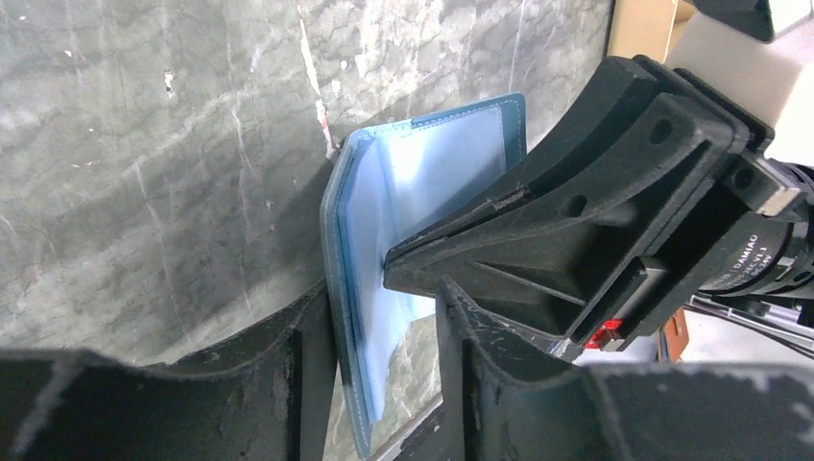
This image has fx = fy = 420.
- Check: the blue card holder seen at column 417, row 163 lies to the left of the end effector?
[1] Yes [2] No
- 2
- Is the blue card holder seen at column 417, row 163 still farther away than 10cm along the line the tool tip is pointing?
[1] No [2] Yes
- 1
